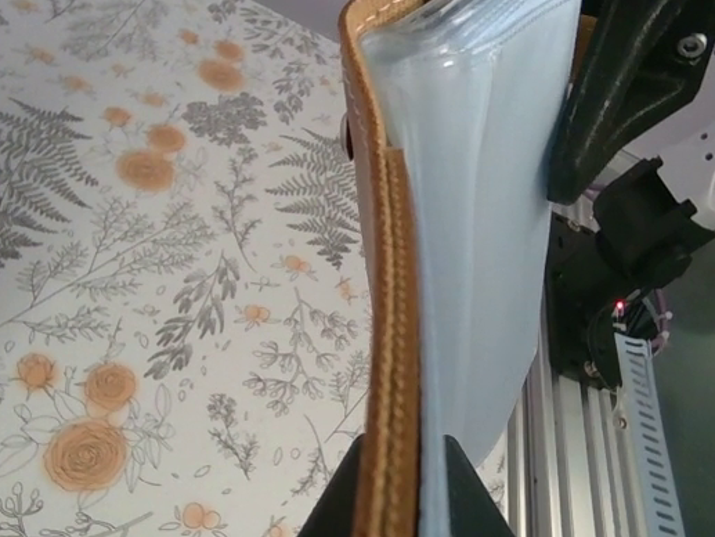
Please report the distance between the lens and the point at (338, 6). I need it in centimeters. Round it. Approximately 71 cm.
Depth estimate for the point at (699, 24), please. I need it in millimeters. 146 mm from the camera.
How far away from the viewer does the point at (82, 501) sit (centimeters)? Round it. Depth: 32 cm.
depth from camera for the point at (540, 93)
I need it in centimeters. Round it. Depth: 11 cm.
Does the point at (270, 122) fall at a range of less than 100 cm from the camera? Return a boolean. true
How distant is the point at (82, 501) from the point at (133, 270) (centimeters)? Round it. Just about 15 cm.
